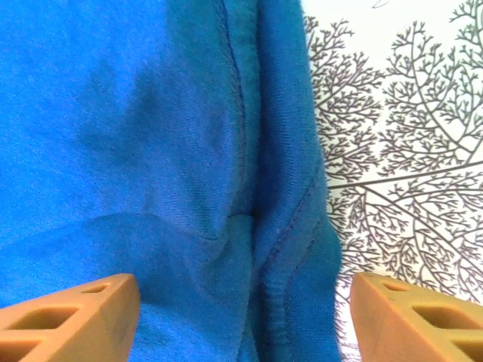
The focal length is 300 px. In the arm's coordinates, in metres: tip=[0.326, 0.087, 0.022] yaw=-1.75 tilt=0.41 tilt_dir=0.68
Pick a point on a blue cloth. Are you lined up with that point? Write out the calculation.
Blue cloth: at (161, 157)
Where the gripper would land: (244, 288)
Error right in the image ≈ -0.023 m
Error up in the image ≈ 0.042 m
Image right, in the arm's axes = (cos(yaw), sin(yaw)) = (cos(-1.75), sin(-1.75)) = (-0.178, -0.984)
Image up, in the arm's axes = (-sin(yaw), cos(yaw)) = (0.984, -0.178)
Move = error right × image right + error up × image up = -0.023 × (-0.178, -0.984) + 0.042 × (0.984, -0.178) = (0.045, 0.015) m
Goal = tip + move = (0.326, 0.087) + (0.045, 0.015) = (0.371, 0.102) m
Distance to move = √(0.045² + 0.015²) = 0.047 m
Lined up (within 0.02 m)? 0.047 ≥ 0.02, so no
